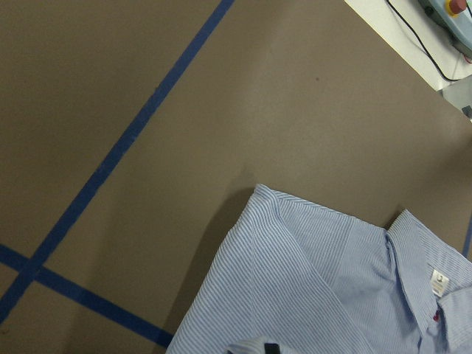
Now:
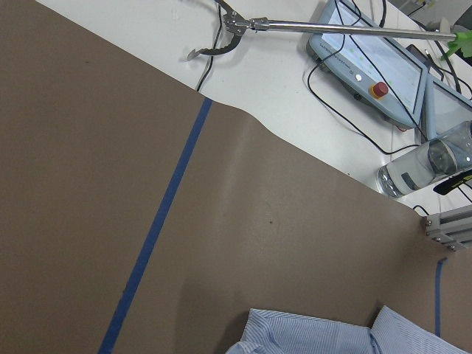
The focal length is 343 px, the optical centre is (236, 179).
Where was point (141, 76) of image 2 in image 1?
out of view
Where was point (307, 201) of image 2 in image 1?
[359, 75]
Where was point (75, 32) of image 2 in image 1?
out of view
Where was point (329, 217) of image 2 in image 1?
[379, 100]
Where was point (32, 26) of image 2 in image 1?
out of view
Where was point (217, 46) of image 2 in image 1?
out of view
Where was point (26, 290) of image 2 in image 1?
[56, 58]
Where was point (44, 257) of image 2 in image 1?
[78, 32]
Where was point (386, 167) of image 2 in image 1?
[442, 91]
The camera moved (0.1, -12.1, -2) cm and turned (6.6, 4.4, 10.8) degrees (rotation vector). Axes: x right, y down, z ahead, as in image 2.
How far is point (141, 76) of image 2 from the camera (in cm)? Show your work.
In image 1: out of view, so can't triangulate
Estimated depth ≈ 38.4 cm
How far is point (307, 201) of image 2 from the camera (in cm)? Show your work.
In image 1: (359, 75)
Lens distortion: small
Corrected for the turn = (359, 75) rotated by (-6.6, -4.4, -10.8) degrees = (310, 101)
Parallax in y = 101 - 201 = -100 px
Pixels from centre = 101 - 179 = -78 px
Depth = (focal length · move down - pixels from centre · move ahead) / parallax = (343 · (-12.1) - (-78) · (-2)) / (-100) = (-4150.3 - 156) / (-100) = -4306.3 / (-100) = 43.1 cm
